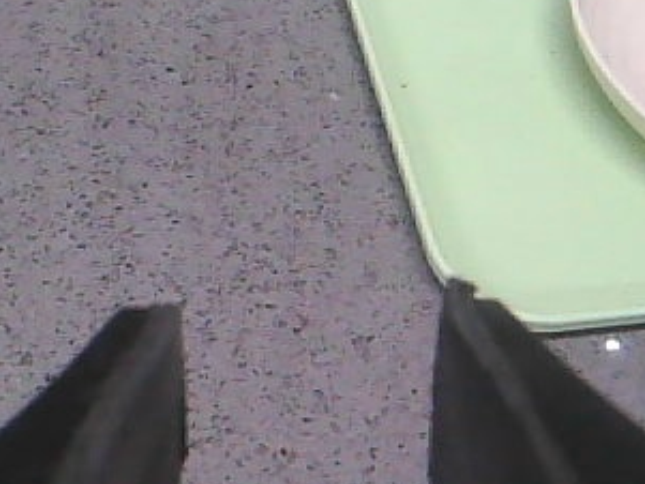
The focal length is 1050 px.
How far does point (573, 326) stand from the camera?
333 millimetres

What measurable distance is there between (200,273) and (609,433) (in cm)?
26.1

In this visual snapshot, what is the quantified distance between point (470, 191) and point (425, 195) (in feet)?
0.054

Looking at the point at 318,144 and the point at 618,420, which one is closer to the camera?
the point at 618,420

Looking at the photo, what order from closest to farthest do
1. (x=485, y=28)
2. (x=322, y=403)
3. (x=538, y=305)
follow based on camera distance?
1. (x=322, y=403)
2. (x=538, y=305)
3. (x=485, y=28)

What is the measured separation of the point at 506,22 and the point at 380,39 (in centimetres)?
5.6

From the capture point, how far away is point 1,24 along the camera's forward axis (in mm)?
403

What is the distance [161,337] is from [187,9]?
32.9cm

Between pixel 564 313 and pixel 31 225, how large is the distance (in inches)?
6.83

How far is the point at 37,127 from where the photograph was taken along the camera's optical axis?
0.372 meters

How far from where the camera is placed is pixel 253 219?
1.172ft

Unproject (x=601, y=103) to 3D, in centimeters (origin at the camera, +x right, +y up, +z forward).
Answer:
(10.8, 5.4, 40.7)

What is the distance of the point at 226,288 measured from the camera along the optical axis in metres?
0.339

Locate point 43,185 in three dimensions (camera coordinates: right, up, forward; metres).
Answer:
(-0.095, 0.019, 0.357)

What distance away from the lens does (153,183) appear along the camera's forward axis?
36.2 cm

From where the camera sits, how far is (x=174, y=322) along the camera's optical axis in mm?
115

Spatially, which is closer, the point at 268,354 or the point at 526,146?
the point at 268,354

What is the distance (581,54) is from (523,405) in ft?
1.163

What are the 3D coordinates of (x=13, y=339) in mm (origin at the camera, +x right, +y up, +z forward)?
(-93, -29, 320)

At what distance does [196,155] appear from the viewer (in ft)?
1.219

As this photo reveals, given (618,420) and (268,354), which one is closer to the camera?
(618,420)

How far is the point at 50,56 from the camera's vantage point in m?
0.395

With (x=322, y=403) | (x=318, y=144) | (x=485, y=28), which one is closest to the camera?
(x=322, y=403)
